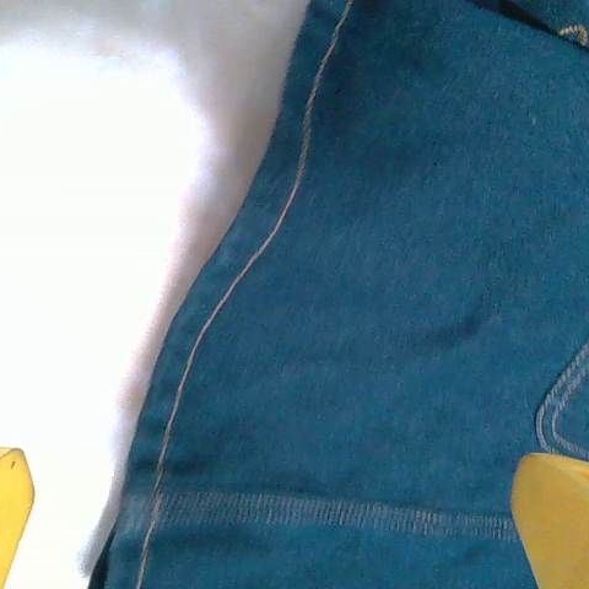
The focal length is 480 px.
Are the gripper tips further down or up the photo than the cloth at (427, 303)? down
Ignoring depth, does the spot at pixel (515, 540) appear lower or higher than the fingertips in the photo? lower
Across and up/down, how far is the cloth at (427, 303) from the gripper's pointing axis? right by 0.069 m, down by 0.023 m
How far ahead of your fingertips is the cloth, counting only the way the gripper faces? 0.121 m
